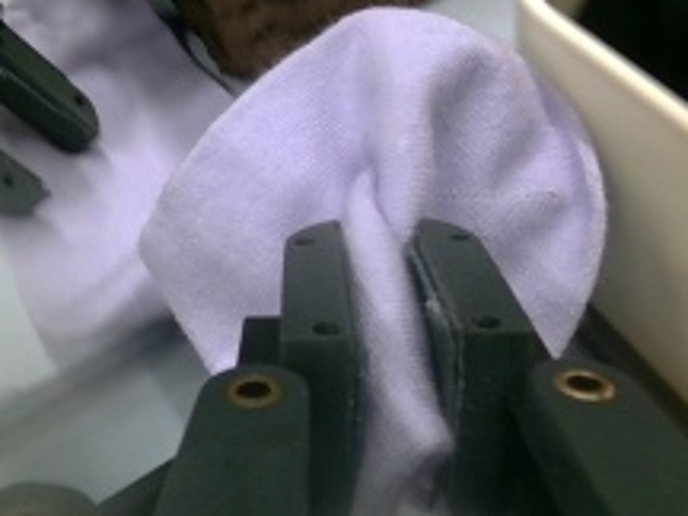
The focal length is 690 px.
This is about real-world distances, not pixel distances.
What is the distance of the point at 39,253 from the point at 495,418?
15.8 cm

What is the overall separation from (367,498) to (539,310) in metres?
0.041

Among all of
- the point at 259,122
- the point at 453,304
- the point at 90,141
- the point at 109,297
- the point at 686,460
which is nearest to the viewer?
the point at 686,460

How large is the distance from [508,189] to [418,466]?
47 mm

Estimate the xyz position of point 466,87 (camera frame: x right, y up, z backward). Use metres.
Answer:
(0.018, 0.025, -0.102)

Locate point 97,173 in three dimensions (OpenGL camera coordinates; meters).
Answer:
(-0.076, 0.026, -0.208)

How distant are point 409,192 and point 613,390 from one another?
0.041 meters

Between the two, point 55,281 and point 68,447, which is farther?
point 55,281

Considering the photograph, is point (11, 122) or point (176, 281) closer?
point (176, 281)

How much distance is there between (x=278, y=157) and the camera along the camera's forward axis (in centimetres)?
10.9

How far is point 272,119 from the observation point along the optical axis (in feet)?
0.361

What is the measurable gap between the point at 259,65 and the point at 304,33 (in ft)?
0.056

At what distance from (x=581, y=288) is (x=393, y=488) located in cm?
4.4

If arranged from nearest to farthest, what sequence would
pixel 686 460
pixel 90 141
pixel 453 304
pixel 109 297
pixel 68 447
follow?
pixel 686 460 < pixel 453 304 < pixel 68 447 < pixel 109 297 < pixel 90 141

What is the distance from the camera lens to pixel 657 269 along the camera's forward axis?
13.0 cm

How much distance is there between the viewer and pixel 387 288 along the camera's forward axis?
0.297 feet

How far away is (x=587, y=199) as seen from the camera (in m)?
0.107

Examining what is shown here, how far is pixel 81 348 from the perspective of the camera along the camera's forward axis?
0.577 feet

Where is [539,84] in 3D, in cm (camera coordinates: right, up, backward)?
(3.0, 2.7, -10.7)

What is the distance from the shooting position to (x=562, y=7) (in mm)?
148

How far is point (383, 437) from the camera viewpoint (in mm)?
81

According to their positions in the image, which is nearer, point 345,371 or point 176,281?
point 345,371

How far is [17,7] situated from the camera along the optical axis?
24.9cm
